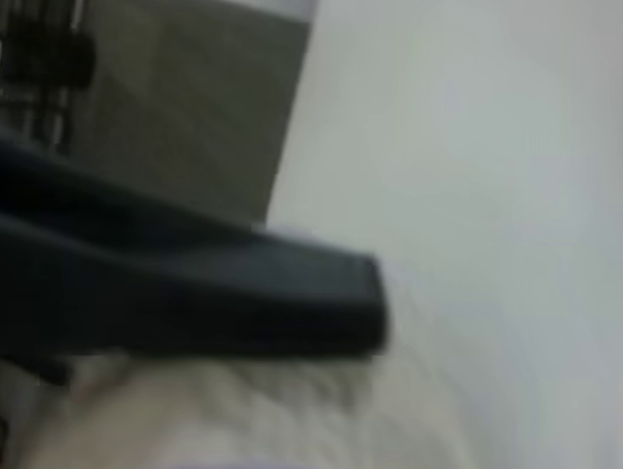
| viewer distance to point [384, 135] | 60.8 centimeters |
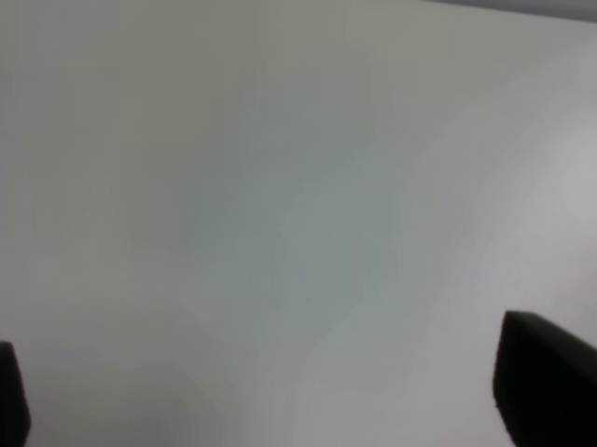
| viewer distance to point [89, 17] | 52.9 centimeters |
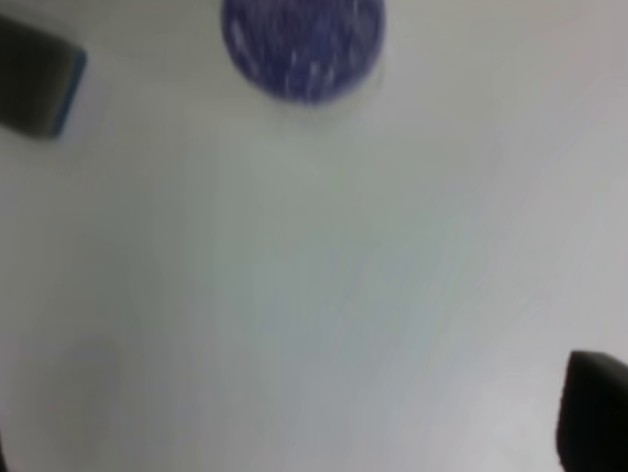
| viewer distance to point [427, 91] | 36.6 centimeters |
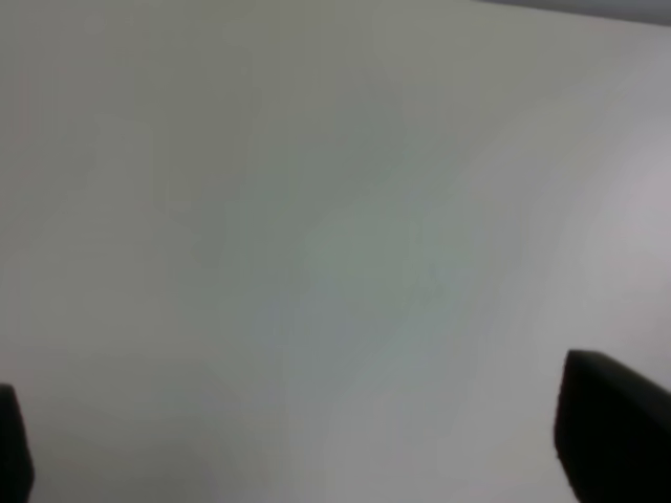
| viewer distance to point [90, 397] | 38.5 centimeters |
